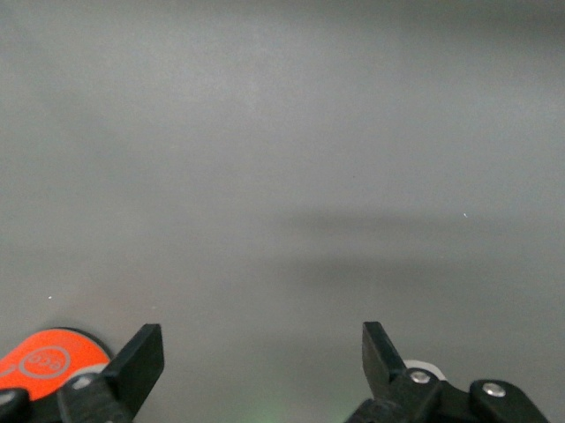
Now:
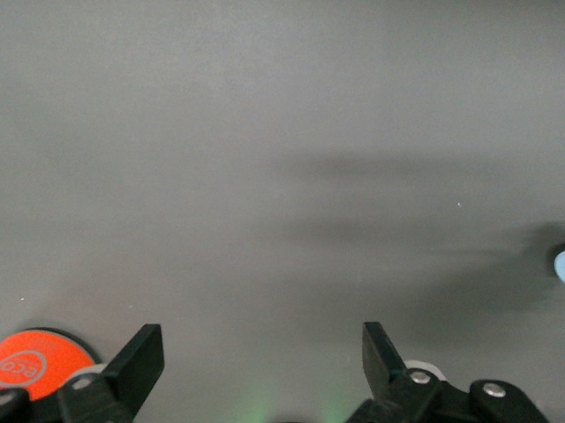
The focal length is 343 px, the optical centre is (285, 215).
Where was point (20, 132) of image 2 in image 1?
[73, 138]
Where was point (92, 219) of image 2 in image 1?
[127, 220]
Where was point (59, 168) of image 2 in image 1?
[103, 171]
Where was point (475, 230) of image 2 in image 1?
[480, 239]
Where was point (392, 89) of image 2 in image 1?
[405, 109]
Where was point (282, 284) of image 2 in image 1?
[301, 288]
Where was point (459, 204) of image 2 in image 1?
[465, 214]
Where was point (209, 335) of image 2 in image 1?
[227, 339]
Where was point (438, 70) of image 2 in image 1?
[444, 95]
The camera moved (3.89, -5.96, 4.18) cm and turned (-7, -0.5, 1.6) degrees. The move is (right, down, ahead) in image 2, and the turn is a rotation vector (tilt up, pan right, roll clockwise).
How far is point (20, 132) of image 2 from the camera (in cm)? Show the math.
Same point in image 1: (73, 138)
Lens distortion: small
Without the rotation = (73, 138) rotated by (7, 0.5, -1.6) degrees = (67, 99)
Disparity in x = 67 − 20 = 47 px
Pixels from centre = 67 − 285 = -218 px
Depth = (focal length × move right − pixels from centre × move ahead) ÷ disparity = (343 × 3.89 − (-218) × 4.18) ÷ 47 = (1334.27 − (-911.24)) ÷ 47 = 2245.51 ÷ 47 = 47.8 cm
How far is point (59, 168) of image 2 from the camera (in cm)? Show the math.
Same point in image 1: (103, 171)
Lens distortion: small
Without the rotation = (103, 171) rotated by (7, 0.5, -1.6) degrees = (101, 133)
Disparity in x = 101 − 59 = 42 px
Pixels from centre = 101 − 285 = -184 px
Depth = (focal length × move right − pixels from centre × move ahead) ÷ disparity = (343 × 3.89 − (-184) × 4.18) ÷ 42 = (1334.27 − (-769.12)) ÷ 42 = 2103.39 ÷ 42 = 50.1 cm
